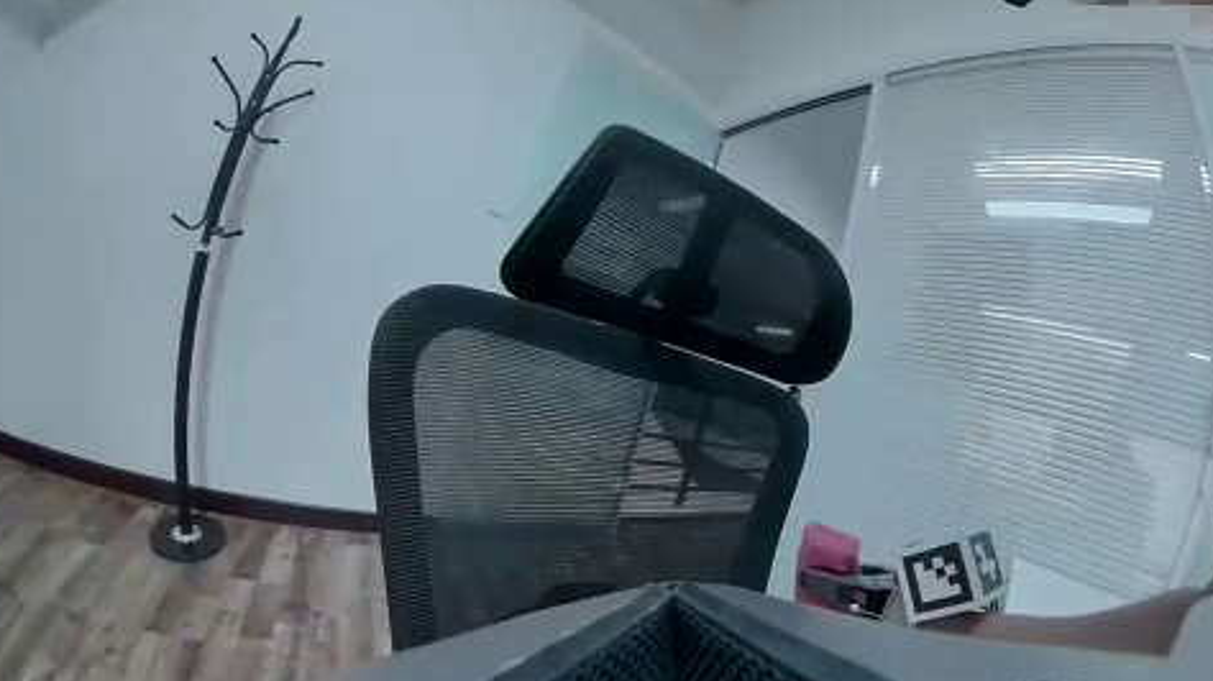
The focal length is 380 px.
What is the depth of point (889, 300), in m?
1.081
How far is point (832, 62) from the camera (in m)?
1.352
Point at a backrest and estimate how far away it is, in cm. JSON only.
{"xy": [559, 456], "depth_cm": 37.3}
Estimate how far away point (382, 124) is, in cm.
106.3
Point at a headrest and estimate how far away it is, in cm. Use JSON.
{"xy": [653, 247], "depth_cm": 33.9}
